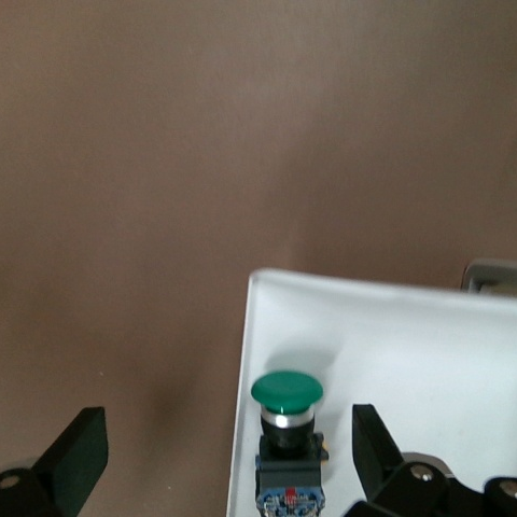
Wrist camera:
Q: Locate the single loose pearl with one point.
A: No single loose pearl in view, so I can't say.
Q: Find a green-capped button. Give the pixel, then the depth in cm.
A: (288, 392), 25 cm
